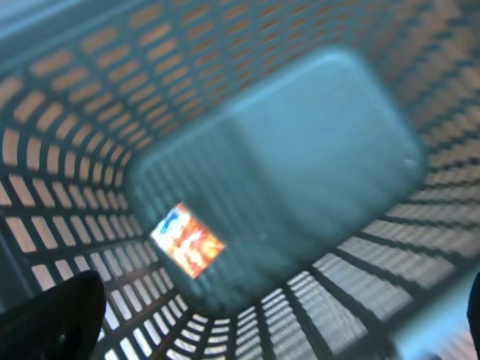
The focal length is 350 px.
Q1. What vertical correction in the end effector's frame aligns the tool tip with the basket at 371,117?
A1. You'd move 77 mm down.

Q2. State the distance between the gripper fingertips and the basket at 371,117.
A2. It measures 420 mm.

